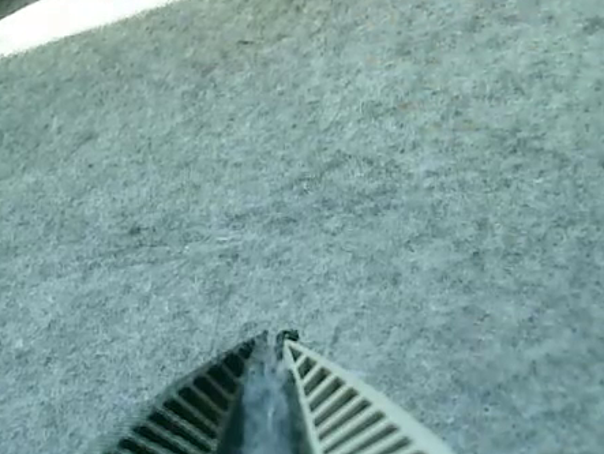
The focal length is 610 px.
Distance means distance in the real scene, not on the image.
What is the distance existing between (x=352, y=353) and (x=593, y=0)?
0.461 ft

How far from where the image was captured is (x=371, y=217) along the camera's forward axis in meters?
0.202

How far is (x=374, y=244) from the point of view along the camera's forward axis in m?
0.197

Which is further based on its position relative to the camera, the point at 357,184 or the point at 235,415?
the point at 357,184

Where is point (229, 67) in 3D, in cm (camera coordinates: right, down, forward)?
(-3.1, -6.7, 26.3)

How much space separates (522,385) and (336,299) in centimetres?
5.9

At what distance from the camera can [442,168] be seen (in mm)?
201

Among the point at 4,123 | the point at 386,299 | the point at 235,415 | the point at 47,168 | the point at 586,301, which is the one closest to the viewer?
the point at 235,415

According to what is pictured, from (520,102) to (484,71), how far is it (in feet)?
0.061

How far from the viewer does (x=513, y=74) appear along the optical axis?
207 mm

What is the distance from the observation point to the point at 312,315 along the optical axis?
0.633ft

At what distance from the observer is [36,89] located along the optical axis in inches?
12.31

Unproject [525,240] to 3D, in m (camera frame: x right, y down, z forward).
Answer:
(0.064, 0.004, 0.179)

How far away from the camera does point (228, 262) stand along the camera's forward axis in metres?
0.215

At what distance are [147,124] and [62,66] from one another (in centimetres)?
8.2

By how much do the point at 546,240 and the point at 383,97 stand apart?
7.9 cm

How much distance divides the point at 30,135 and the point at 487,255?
224mm

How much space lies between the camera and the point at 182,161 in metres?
0.247

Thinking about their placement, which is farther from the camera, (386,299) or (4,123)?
(4,123)

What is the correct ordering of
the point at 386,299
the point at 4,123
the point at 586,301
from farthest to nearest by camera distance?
the point at 4,123 > the point at 386,299 > the point at 586,301

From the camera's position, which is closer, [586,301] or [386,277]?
[586,301]

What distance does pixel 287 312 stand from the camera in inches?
7.75

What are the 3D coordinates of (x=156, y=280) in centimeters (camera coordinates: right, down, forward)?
(-5.4, 2.0, 22.4)
